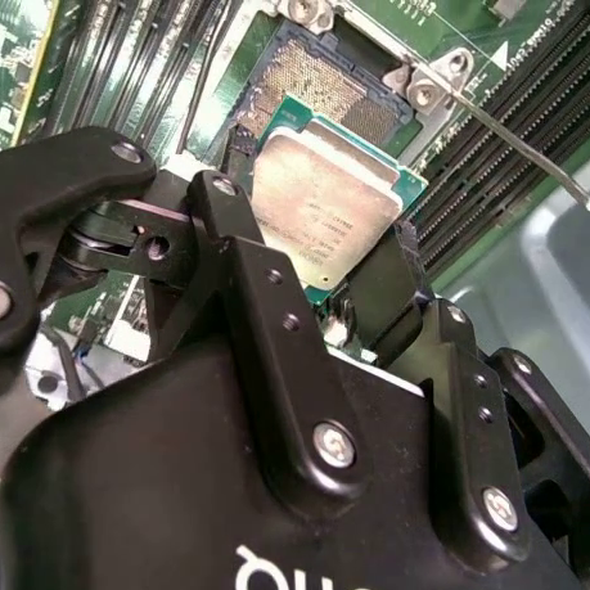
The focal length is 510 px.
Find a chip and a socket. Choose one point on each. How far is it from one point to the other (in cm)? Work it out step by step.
Chip: at (324, 212), depth ≈ 14.7 cm
Socket: at (315, 84), depth ≈ 16.2 cm
Gap across the image ≈ 4.4 cm
Depth gap = 16.2 - 14.7 = 1.5 cm
Straight-line distance = sqrt(gap across the image^2 + depth gap^2) = sqrt(4.4^2 + 1.5^2) = 4.6 cm
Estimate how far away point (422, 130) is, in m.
0.173
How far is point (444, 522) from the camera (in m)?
0.074
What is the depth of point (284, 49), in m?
0.155
